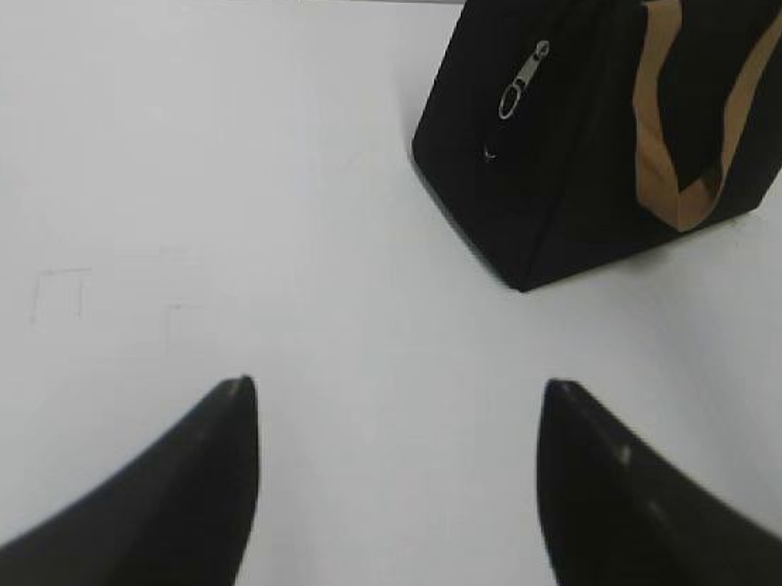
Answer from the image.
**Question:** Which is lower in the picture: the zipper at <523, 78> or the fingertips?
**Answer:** the fingertips

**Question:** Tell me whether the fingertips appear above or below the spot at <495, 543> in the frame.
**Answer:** above

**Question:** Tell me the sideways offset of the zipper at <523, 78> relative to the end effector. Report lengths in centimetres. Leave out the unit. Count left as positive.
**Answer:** -6.9

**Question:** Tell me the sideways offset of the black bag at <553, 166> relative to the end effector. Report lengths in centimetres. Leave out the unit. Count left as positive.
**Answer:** -8.7

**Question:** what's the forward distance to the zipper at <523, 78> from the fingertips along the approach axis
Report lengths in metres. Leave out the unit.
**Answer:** 0.285

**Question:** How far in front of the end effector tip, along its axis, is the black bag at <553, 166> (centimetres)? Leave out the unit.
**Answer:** 27.5

